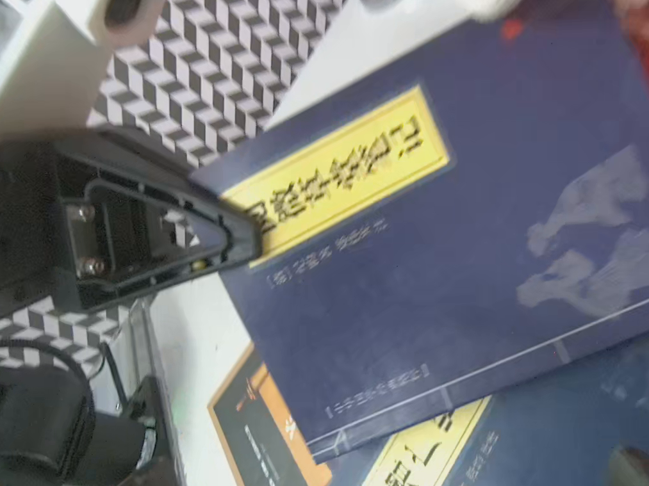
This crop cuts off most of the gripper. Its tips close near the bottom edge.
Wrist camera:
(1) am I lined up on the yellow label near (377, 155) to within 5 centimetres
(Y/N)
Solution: Y
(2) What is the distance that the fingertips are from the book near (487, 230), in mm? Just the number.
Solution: 107
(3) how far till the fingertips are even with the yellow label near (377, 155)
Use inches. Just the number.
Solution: 4.3
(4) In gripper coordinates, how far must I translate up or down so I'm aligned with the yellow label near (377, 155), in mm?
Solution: 35 up
